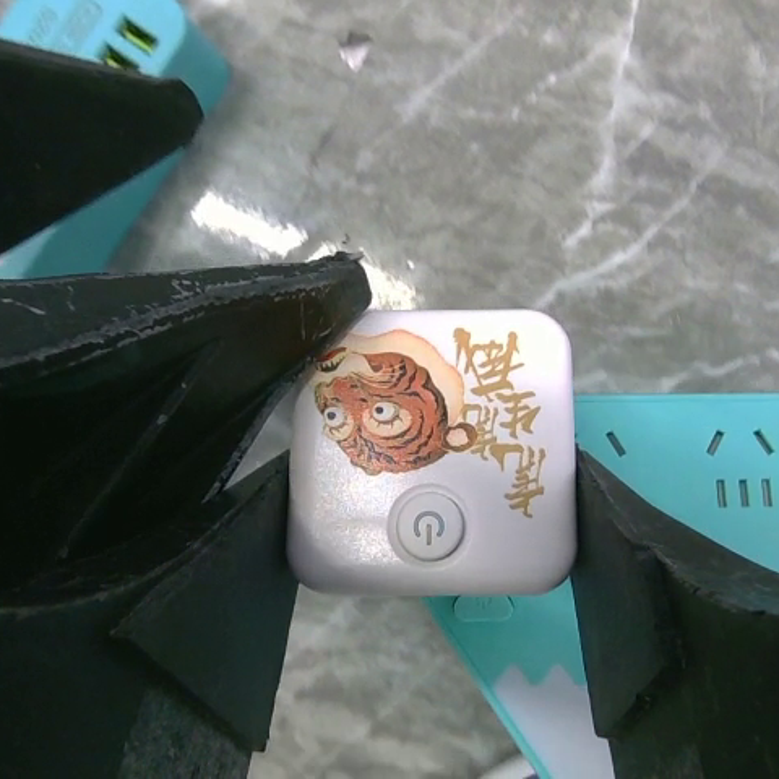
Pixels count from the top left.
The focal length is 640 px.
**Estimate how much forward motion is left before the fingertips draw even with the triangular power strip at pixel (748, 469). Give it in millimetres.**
13 millimeters

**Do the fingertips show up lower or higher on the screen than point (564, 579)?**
Higher

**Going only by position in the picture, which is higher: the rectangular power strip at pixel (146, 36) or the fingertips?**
The rectangular power strip at pixel (146, 36)

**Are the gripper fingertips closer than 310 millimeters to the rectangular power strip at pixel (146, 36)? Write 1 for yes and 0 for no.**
1

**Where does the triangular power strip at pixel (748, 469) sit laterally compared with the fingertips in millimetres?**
Right 85 millimeters

